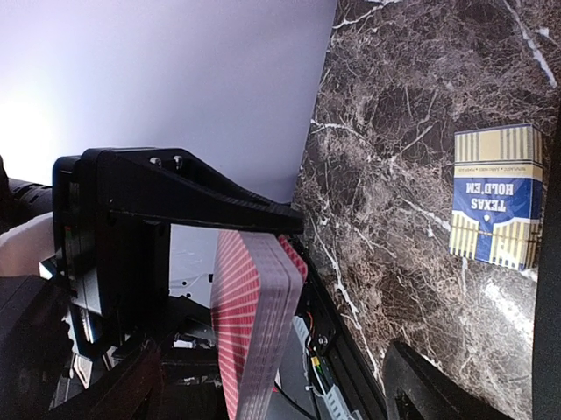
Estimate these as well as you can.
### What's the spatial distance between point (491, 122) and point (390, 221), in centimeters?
They're about 14.5 cm apart.

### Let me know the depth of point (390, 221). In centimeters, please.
About 29.0 cm from the camera.

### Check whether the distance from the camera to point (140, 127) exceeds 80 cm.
No

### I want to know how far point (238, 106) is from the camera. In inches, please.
19.4 in, roughly.

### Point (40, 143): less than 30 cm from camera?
No

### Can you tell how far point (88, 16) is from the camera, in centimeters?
The camera is 34.8 cm from point (88, 16).

